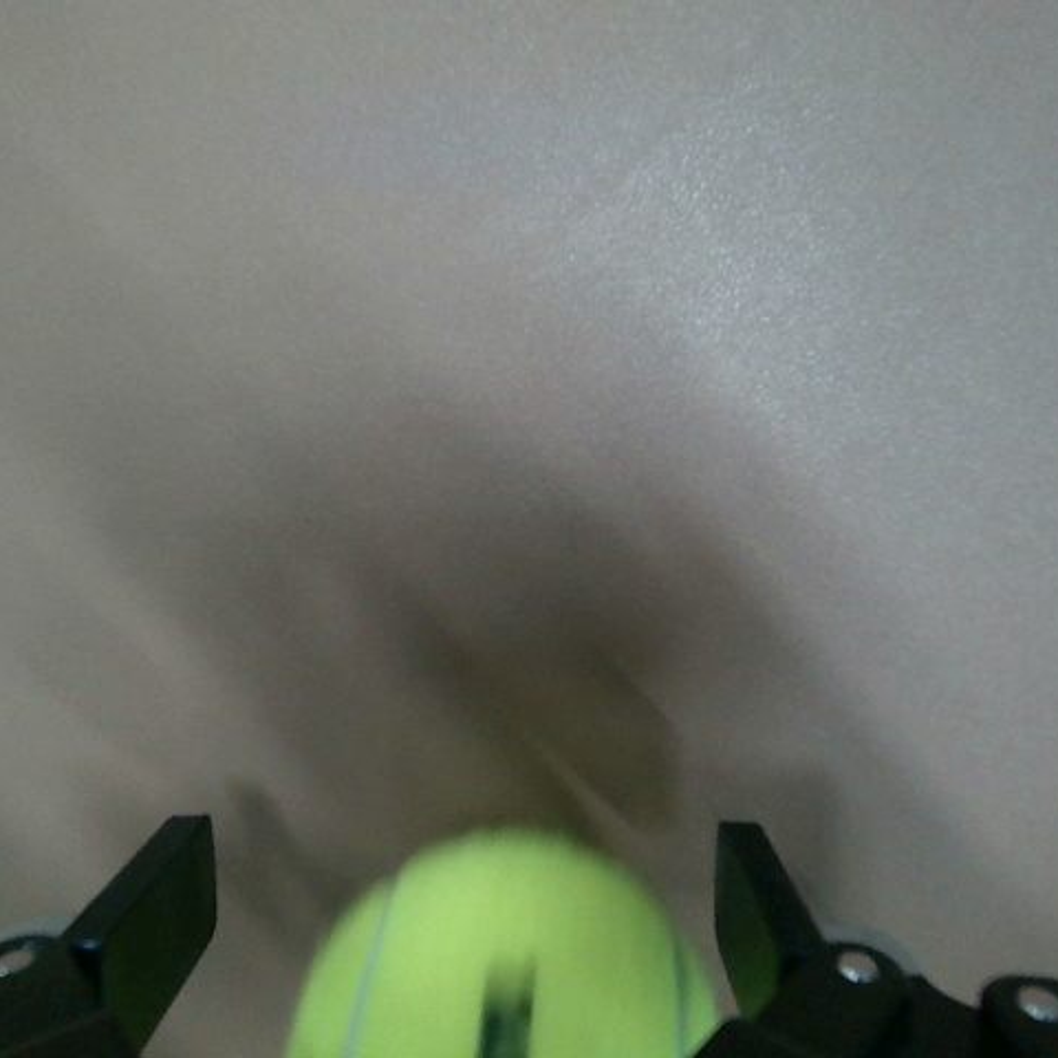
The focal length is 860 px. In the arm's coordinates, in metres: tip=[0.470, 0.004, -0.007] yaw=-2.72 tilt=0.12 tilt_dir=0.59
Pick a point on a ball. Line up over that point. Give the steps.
Ball: at (503, 959)
Spot straight below the gripper: (474, 842)
Error right in the picture ~ 0.013 m
Error up in the picture ~ 0.006 m (as if seen from straight overhead; perspective puts the point's pixel below the landing spot)
Picture right, in the arm's axes = (cos(yaw), sin(yaw)) = (cos(-2.72), sin(-2.72)) = (-0.912, -0.409)
Picture up, in the arm's axes = (-sin(yaw), cos(yaw)) = (0.409, -0.912)
Move = error right * picture right + error up * picture up = 0.013 * (-0.912, -0.409) + 0.006 * (0.409, -0.912) = (-0.009, -0.011) m
Target = tip + move = (0.470, 0.004) + (-0.009, -0.011) = (0.461, -0.007) m
Length of the move = sqrt((-0.009)**2 + (-0.011)**2) = 0.014 m
Lined up before moving (within 0.02 m)? 0.014 < 0.02, so yes
